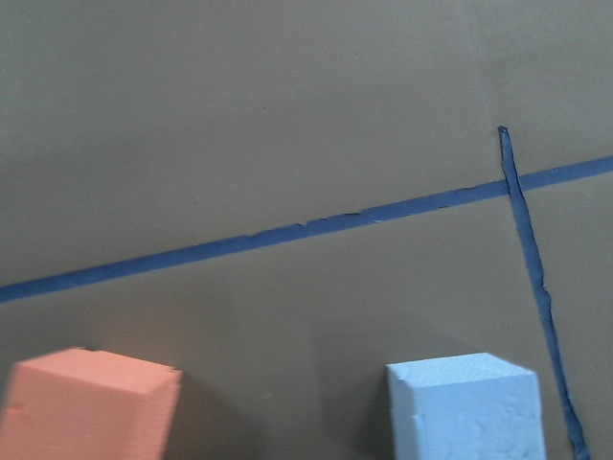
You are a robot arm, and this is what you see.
### Tell me the distance between the camera and the surface at column 405, row 126. Measure in cm. Just the number.
28.0

### what is distance of the surface at column 378, row 23 to the camera
Measure in cm. Just the number.
28.4

### If you stretched a string from the surface at column 378, row 23 straight to the surface at column 427, row 445, how long would it be? Measure in cm. Just the number.
24.5

